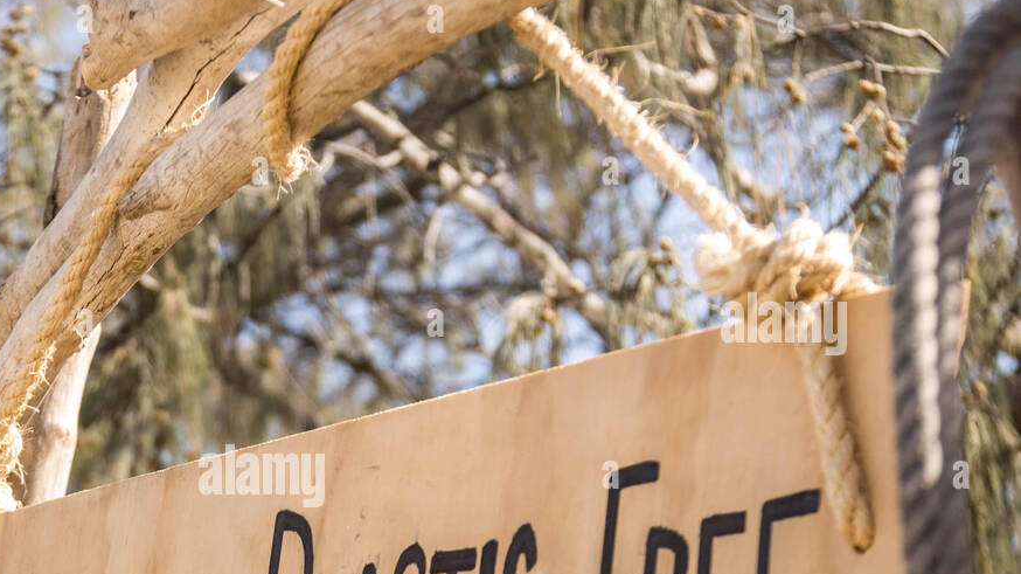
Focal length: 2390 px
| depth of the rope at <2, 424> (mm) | 2003 |
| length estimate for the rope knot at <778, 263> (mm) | 106 |
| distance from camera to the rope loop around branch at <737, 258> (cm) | 149 |
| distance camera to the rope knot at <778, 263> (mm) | 1458 |
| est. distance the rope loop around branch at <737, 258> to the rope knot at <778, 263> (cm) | 4 |
